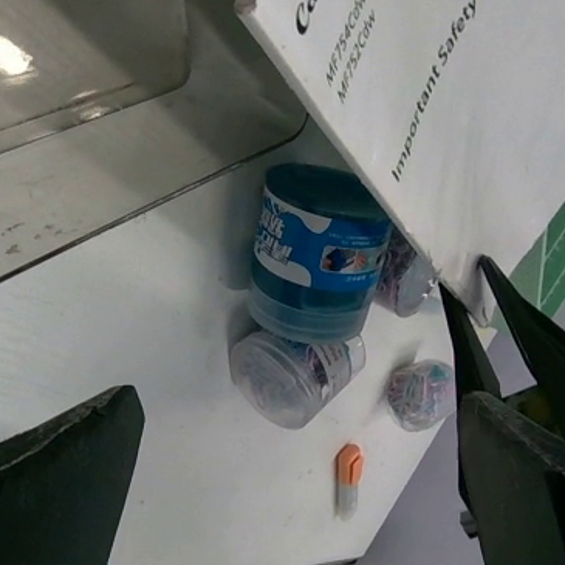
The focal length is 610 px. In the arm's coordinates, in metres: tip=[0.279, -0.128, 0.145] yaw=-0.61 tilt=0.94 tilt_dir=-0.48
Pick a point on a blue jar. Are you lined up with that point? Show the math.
Blue jar: pixel (321, 242)
Spot straight below the gripper: (5, 222)
Offset right in the image: about 0.103 m
Offset up in the image: about -0.046 m
Image right, in the arm's axes = (cos(yaw), sin(yaw)) = (cos(-0.61), sin(-0.61)) = (0.820, -0.573)
Image up, in the arm's axes = (-sin(yaw), cos(yaw)) = (0.573, 0.820)
Move = offset right * image right + offset up * image up = 0.103 * (0.820, -0.573) + (-0.046) * (0.573, 0.820) = (0.058, -0.097) m
Goal = tip + move = (0.279, -0.128) + (0.058, -0.097) = (0.337, -0.225) m
Distance to move = sqrt(0.058^2 + (-0.097)^2) = 0.113 m
Lined up (within 0.02 m)? 0.113 >= 0.02, so no
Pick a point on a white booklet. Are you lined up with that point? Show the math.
White booklet: pixel (472, 79)
Spot straight below the gripper: (5, 222)
Offset right in the image: about 0.156 m
Offset up in the image: about 0.018 m
Image right, in the arm's axes = (cos(yaw), sin(yaw)) = (cos(-0.61), sin(-0.61)) = (0.820, -0.573)
Image up, in the arm's axes = (-sin(yaw), cos(yaw)) = (0.573, 0.820)
Move = offset right * image right + offset up * image up = 0.156 * (0.820, -0.573) + 0.018 * (0.573, 0.820) = (0.138, -0.075) m
Goal = tip + move = (0.279, -0.128) + (0.138, -0.075) = (0.417, -0.203) m
Distance to move = sqrt(0.138^2 + (-0.075)^2) = 0.157 m
Lined up (within 0.02 m)? 0.157 >= 0.02, so no
